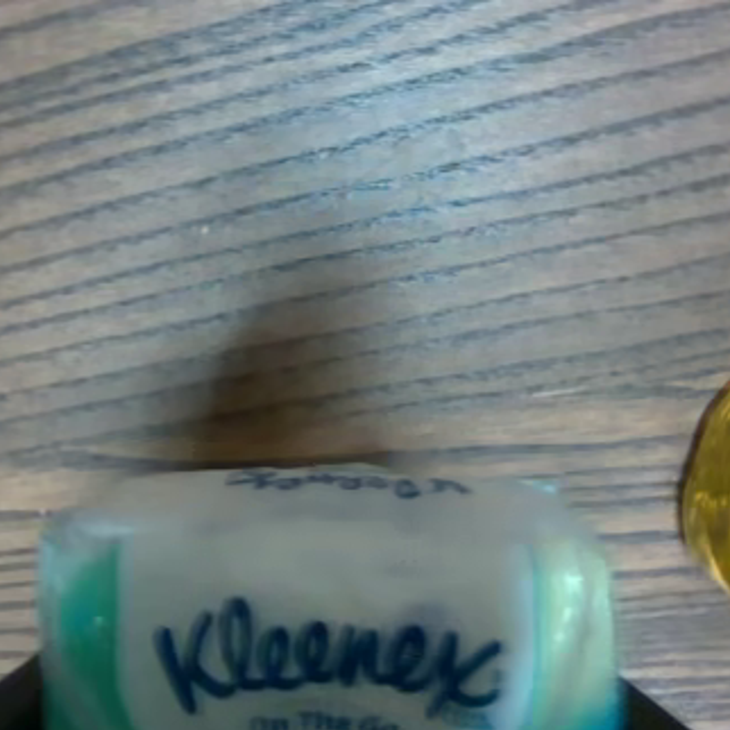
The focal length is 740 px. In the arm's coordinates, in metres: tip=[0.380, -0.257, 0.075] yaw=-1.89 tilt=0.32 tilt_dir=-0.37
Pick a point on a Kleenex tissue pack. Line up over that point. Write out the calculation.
Kleenex tissue pack: at (327, 626)
Going straight down, the gripper lands at: (309, 669)
Offset right in the image ≈ 0.002 m
Offset up in the image ≈ 0.017 m
Image right, in the arm's axes = (cos(yaw), sin(yaw)) = (cos(-1.89), sin(-1.89)) = (-0.314, -0.949)
Image up, in the arm's axes = (-sin(yaw), cos(yaw)) = (0.949, -0.314)
Move = offset right × image right + offset up × image up = 0.002 × (-0.314, -0.949) + 0.017 × (0.949, -0.314) = (0.016, -0.007) m
New position = tip + move = (0.380, -0.257) + (0.016, -0.007) = (0.396, -0.264) m
Length of the move = √(0.016² + (-0.007)²) = 0.017 m
Lined up to begin with (within 0.02 m)? 0.017 < 0.02, so yes
